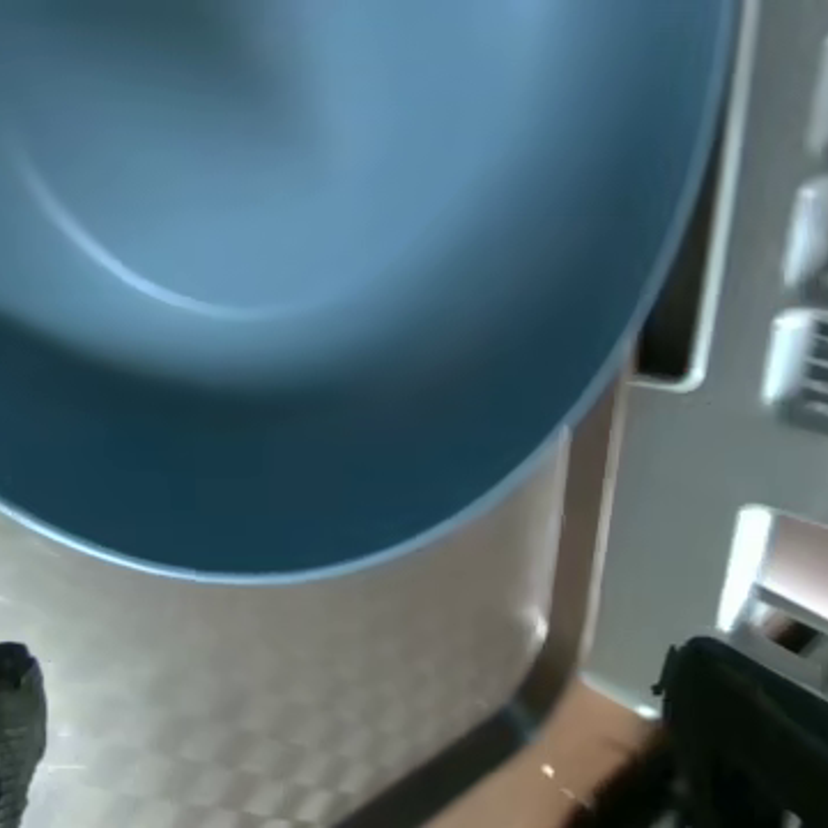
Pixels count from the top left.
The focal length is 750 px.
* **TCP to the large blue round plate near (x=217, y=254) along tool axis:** 9.2 cm
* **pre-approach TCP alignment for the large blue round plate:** left: 2.8 cm, then up: 3.2 cm
